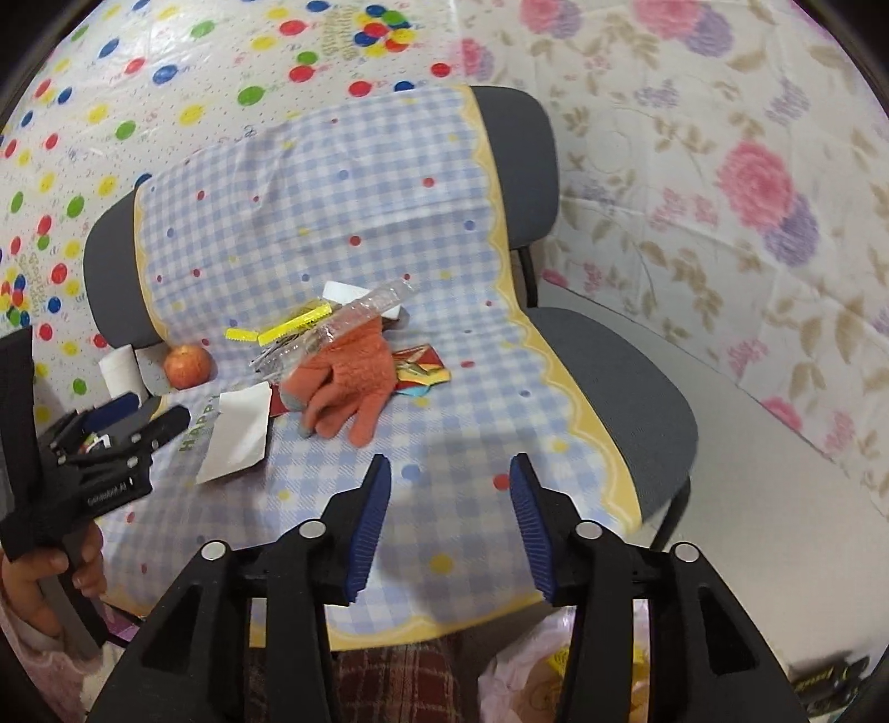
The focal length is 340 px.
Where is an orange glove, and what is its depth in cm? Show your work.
Pixel: (350, 377)
Edge pixels: (324, 348), (375, 428)
Size in the image = sqrt((375 - 324)^2 + (428 - 348)^2) = 95 px
Real size ≈ 8.6 cm
Distance = focal length * real size / size in the image = 340 * 8.6 / 95 = 30.8 cm
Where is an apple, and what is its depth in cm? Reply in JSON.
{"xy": [186, 365], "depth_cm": 40.9}
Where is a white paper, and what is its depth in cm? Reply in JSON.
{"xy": [242, 422], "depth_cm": 31.8}
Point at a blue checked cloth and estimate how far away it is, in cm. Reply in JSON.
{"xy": [387, 172], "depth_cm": 39.7}
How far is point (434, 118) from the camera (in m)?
0.378
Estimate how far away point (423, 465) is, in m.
0.266
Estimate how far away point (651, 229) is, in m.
0.405
